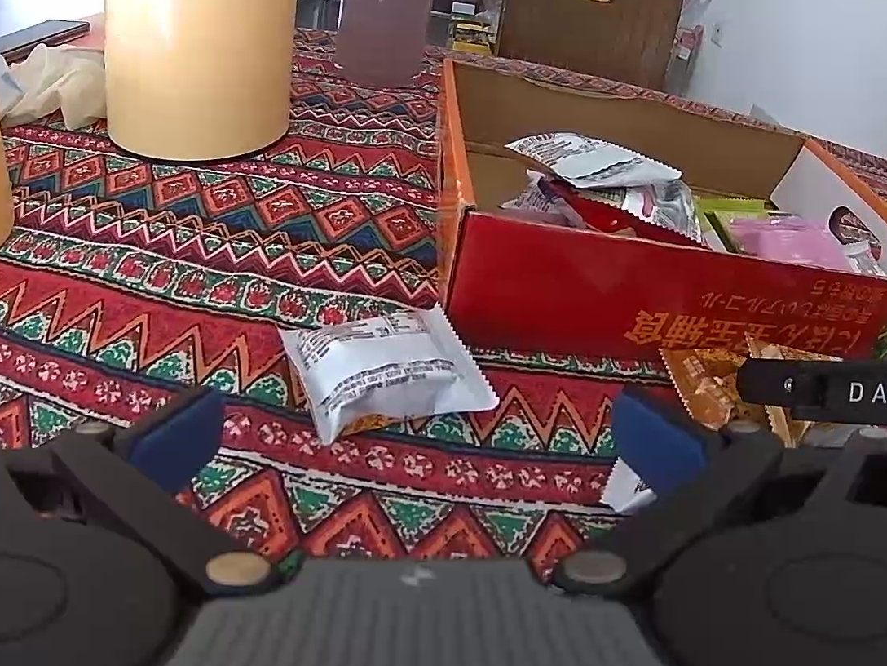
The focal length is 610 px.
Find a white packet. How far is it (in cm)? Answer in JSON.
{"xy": [386, 370], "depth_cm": 21.8}
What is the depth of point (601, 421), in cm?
24.6
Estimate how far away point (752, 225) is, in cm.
34.2
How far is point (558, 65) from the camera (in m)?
1.246
